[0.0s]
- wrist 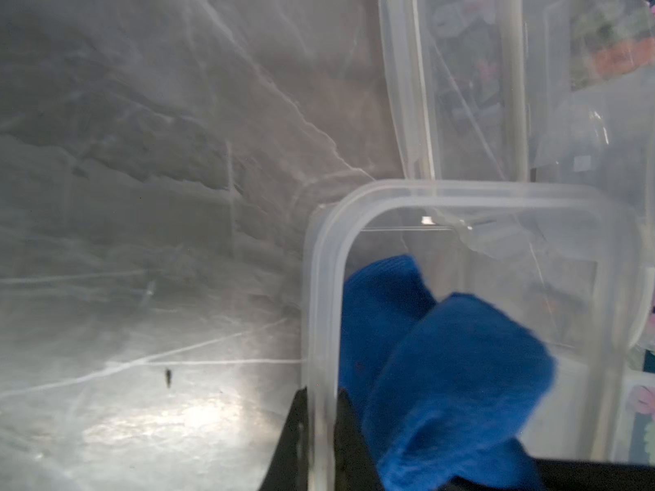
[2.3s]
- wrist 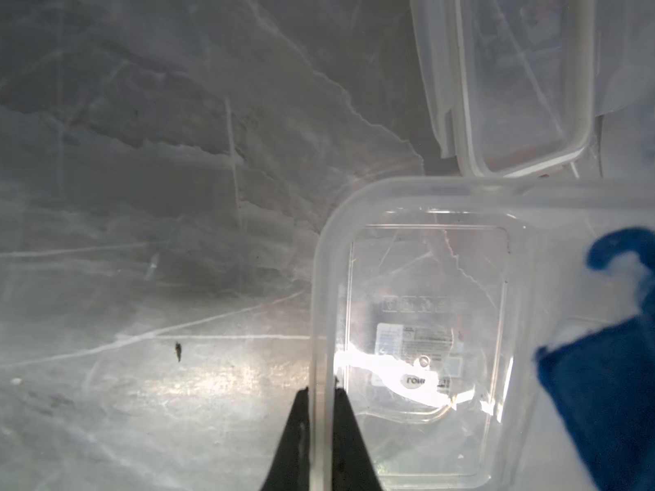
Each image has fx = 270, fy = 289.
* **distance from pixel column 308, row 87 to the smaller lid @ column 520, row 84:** 133mm
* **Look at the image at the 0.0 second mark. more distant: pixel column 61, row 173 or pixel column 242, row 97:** pixel column 242, row 97
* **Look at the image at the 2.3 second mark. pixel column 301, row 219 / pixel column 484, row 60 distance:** 133mm
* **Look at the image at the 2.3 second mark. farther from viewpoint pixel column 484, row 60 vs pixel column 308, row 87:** pixel column 484, row 60
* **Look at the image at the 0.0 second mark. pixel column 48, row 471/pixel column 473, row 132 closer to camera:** pixel column 48, row 471
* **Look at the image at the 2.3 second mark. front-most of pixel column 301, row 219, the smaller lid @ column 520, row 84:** pixel column 301, row 219
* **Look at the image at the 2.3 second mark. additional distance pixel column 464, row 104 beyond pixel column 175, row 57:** 49mm
